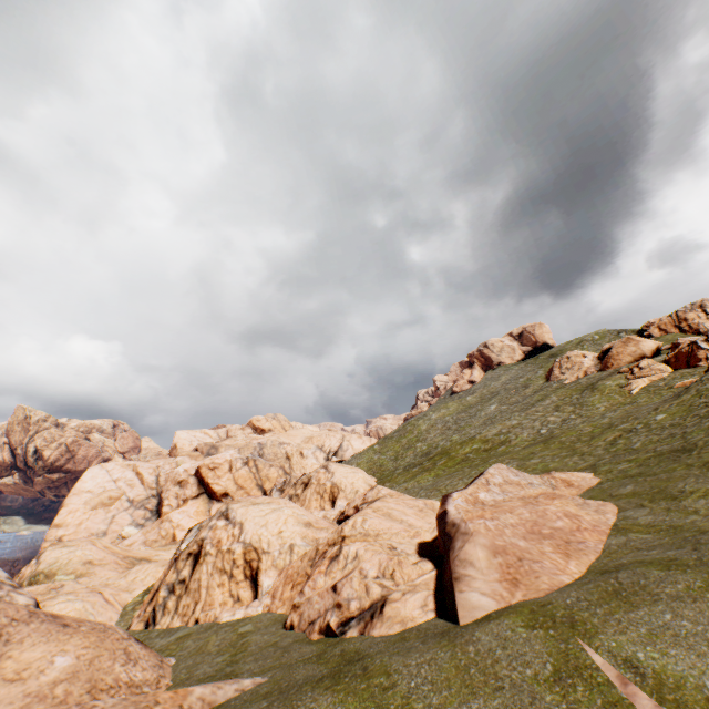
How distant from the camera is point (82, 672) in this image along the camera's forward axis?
33.8 feet

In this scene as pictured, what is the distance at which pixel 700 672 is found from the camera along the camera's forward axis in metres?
4.31

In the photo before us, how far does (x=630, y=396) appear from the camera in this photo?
46.8 meters

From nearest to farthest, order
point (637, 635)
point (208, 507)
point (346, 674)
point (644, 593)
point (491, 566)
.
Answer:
point (637, 635) → point (644, 593) → point (346, 674) → point (491, 566) → point (208, 507)

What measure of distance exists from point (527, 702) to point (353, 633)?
23.0ft

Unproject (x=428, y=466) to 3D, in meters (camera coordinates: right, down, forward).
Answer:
(10.73, 16.37, 51.62)

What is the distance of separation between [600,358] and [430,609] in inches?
3055

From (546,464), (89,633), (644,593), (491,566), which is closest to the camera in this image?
(644,593)

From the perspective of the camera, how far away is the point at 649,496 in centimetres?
1302

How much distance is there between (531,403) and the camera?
6581cm

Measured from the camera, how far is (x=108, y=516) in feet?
233

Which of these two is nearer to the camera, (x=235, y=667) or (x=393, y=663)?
(x=393, y=663)

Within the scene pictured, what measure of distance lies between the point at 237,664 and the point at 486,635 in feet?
31.6

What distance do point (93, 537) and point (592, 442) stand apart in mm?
50597

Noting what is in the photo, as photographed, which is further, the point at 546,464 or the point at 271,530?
the point at 546,464

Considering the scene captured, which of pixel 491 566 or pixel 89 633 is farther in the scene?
pixel 89 633

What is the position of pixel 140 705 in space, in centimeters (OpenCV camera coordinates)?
(-443, 724, 732)

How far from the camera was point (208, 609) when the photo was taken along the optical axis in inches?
741

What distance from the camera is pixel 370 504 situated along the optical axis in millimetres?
23000

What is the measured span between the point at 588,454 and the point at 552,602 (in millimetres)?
24958

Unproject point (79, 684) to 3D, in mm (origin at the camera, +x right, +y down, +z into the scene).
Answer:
(-7717, 9239, 9938)

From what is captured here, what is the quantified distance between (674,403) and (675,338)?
56.5 metres

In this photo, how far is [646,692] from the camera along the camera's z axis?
4.30 metres
